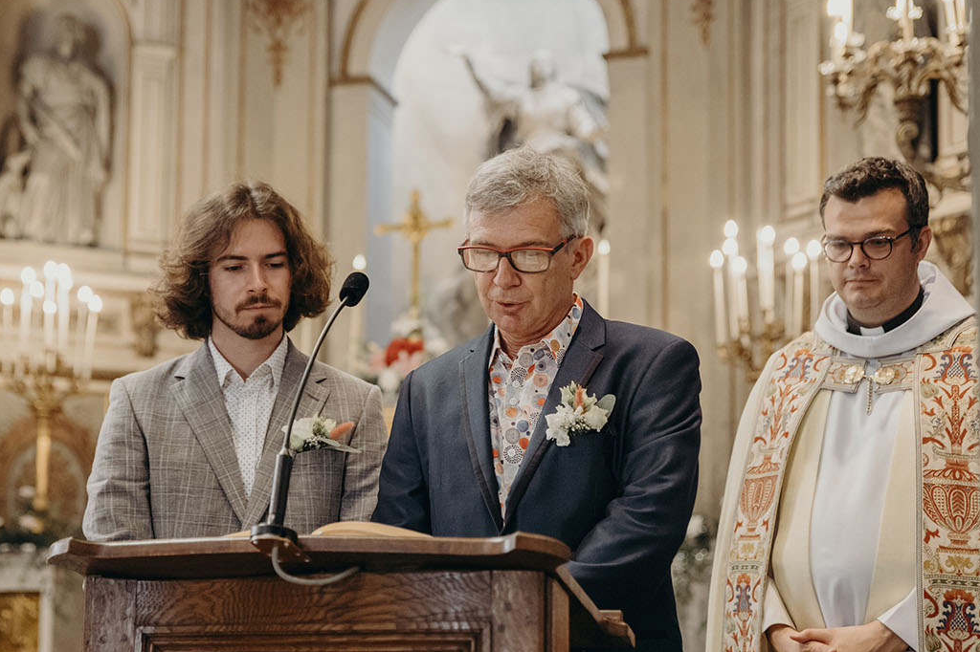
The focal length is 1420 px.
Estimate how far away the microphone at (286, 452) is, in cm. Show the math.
Opposite edges: (359, 271), (271, 540)
Physical size across the line of sight: about 37.0 cm
Size in pixels = sqrt((359 - 271)^2 + (540 - 271)^2) = 283 px
Distance = focal length * physical size / size in pixels = 1420 * 37.0 / 283 = 185.7 cm
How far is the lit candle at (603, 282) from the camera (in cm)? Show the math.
Opposite edges: (603, 239), (601, 313)
Physical size across the line of sight: about 33.8 cm
Size in pixels = sqrt((603 - 601)^2 + (313 - 239)^2) = 74 px
Distance = focal length * physical size / size in pixels = 1420 * 33.8 / 74 = 648.6 cm
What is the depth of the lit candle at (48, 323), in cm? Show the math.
Opposite edges: (45, 295), (45, 350)
Physical size across the line of sight: about 26.7 cm
Size in pixels = 350 - 295 = 55 px
Distance = focal length * physical size / size in pixels = 1420 * 26.7 / 55 = 689.3 cm
